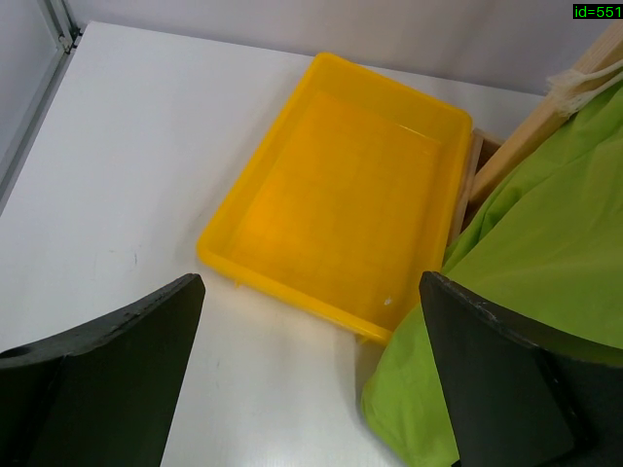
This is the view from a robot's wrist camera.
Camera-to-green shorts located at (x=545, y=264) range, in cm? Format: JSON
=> {"estimate_cm": 26.3}
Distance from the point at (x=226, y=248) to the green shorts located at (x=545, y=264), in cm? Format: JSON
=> {"estimate_cm": 31.6}
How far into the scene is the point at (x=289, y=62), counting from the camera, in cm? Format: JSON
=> {"estimate_cm": 61.8}
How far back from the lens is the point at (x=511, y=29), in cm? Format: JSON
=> {"estimate_cm": 59.6}
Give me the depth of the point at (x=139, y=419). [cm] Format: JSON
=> {"estimate_cm": 9.5}
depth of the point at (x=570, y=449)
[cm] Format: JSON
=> {"estimate_cm": 6.5}
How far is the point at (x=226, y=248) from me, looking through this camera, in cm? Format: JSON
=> {"estimate_cm": 43.6}
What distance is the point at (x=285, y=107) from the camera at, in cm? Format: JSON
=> {"estimate_cm": 49.2}
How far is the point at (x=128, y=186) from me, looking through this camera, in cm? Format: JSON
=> {"estimate_cm": 45.6}
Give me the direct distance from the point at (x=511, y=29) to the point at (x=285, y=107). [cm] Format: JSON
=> {"estimate_cm": 40.6}
